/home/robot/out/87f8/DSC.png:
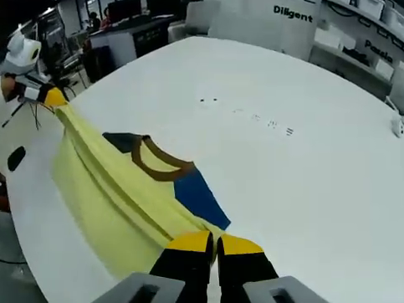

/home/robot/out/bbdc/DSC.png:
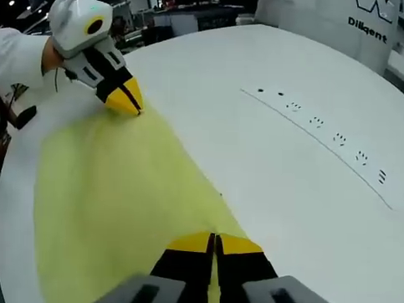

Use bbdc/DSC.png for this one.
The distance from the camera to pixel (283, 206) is 0.141 m.
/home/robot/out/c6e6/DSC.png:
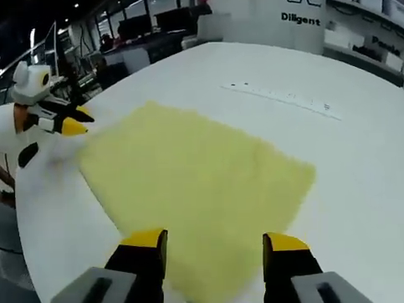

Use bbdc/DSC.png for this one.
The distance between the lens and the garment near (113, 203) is 0.154 m.
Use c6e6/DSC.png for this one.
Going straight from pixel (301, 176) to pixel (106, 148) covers 0.320 m.
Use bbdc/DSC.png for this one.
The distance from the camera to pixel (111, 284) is 0.101 m.
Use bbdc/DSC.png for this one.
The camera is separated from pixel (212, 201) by 0.150 m.
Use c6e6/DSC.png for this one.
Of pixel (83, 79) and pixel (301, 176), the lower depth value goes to pixel (301, 176).
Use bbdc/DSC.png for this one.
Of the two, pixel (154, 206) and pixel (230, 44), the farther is pixel (230, 44).
